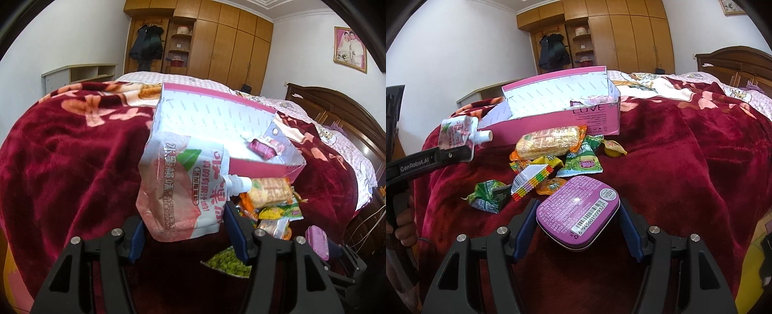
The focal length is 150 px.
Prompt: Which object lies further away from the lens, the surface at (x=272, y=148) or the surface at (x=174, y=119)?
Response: the surface at (x=174, y=119)

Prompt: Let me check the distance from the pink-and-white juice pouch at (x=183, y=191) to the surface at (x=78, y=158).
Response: 16.9 cm

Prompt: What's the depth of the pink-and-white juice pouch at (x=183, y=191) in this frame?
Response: 9.5 cm

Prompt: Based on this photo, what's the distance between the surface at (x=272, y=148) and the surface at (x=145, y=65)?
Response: 334.3 cm

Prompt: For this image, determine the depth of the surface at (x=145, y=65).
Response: 258.6 cm

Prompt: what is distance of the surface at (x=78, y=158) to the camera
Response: 16.8 cm

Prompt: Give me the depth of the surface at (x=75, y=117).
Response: 24.2 cm

